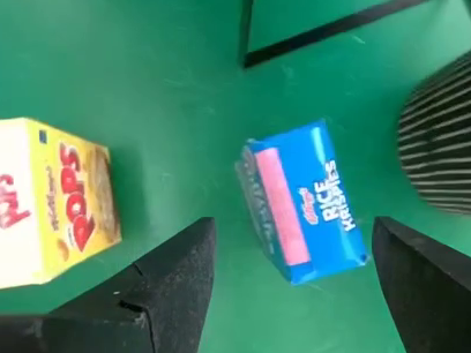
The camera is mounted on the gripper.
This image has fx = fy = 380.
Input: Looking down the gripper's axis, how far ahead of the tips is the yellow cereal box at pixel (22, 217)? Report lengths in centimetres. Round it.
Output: Approx. 5 centimetres.
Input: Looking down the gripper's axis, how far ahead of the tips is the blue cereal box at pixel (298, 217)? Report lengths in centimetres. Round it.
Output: Approx. 6 centimetres.
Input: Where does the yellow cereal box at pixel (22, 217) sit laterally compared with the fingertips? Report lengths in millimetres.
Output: Left 119 millimetres.
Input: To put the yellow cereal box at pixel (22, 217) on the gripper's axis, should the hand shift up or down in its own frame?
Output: Down.
